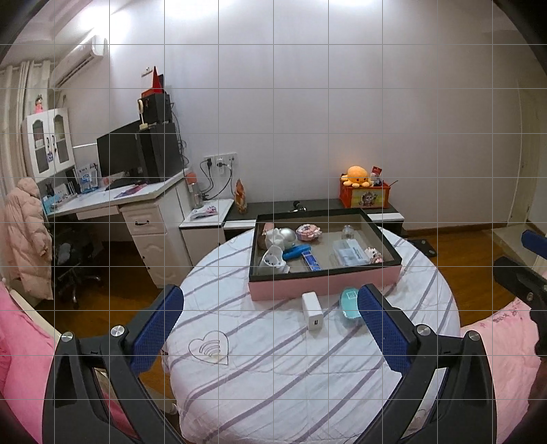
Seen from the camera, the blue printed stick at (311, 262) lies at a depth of 41.4cm.
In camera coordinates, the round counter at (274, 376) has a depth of 22.9cm.
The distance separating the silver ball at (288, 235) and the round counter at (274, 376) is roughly 28.8cm.
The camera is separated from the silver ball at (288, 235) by 45.2cm.
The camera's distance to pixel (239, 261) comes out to 46.7cm.
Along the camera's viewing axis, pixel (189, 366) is 24.2cm out.
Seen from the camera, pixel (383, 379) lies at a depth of 19.3cm.
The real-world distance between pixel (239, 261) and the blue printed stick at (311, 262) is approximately 16.1cm.
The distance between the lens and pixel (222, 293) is 37.9cm.
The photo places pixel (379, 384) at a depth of 18.8cm.
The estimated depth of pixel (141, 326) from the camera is 6.7cm.
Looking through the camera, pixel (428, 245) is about 146.9cm away.
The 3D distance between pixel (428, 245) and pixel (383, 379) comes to 180.3cm.
